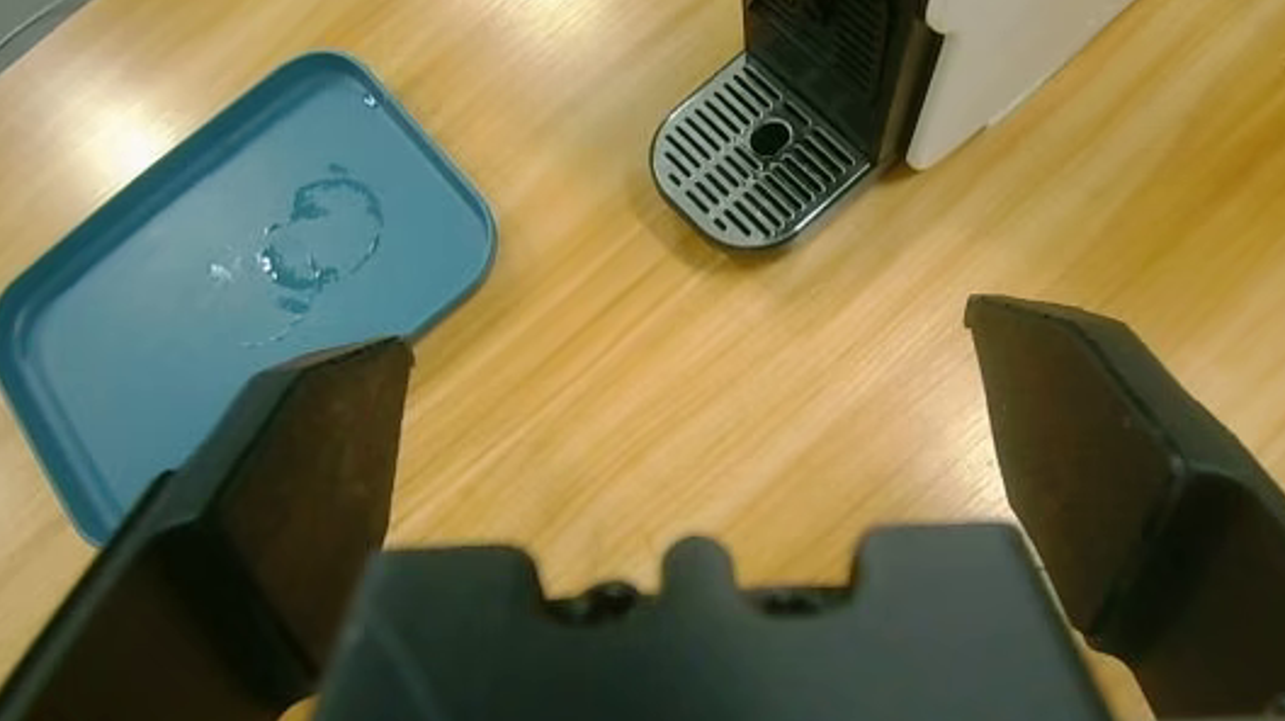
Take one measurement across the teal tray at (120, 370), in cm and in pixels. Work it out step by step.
Physical span ≈ 23.9 cm
Edges: (30, 444), (428, 141)
Apparent span = sqrt((428 - 30)^2 + (444 - 141)^2) = 500 px
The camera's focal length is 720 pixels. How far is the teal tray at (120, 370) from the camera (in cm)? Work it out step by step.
Distance from the camera = focal length * physical span / apparent span = 720 * 23.9 / 500 = 34.4 cm
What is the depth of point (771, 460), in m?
0.31
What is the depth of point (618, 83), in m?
0.37
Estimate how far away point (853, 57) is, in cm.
27.0
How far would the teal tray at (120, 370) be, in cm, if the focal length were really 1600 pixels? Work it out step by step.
Distance from the camera = focal length * physical span / apparent span = 1600 * 23.9 / 500 = 76.5 cm
